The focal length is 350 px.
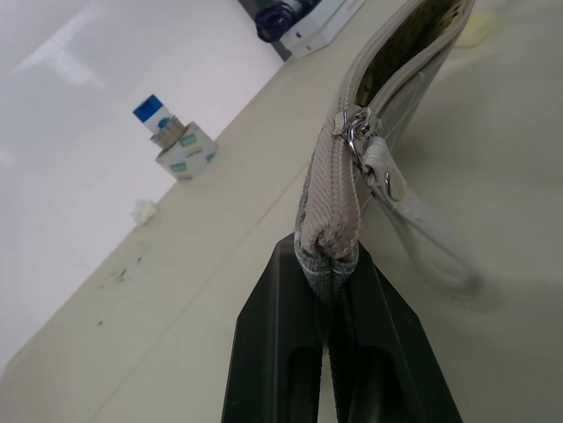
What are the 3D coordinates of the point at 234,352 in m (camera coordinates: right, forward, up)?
(-0.008, 0.060, -0.025)

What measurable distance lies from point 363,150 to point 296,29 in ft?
1.775

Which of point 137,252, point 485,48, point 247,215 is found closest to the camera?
point 485,48

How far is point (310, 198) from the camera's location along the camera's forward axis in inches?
2.81

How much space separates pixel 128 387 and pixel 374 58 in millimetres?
271

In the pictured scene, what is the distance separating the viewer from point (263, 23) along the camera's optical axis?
1.762 feet

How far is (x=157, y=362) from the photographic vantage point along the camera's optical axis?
0.252m

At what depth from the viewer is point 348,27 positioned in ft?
1.714

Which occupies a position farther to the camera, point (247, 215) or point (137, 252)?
point (137, 252)

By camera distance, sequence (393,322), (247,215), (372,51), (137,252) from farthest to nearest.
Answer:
(137,252) → (247,215) → (372,51) → (393,322)

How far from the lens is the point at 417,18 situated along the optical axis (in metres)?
0.117

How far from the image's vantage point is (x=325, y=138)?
86 mm

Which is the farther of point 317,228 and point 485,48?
point 485,48

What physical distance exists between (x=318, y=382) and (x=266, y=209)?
0.245 meters

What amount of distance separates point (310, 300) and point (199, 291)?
23.6cm

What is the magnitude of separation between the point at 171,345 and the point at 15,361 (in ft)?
1.466

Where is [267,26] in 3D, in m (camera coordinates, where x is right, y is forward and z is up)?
(-0.022, 0.538, 0.291)

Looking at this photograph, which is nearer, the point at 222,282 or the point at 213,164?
the point at 222,282

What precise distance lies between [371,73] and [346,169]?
0.050 meters

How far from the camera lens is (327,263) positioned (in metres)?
0.066

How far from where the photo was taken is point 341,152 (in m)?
0.079

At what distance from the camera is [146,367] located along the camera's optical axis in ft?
0.846

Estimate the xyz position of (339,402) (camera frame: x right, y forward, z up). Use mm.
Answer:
(11, 69, -38)
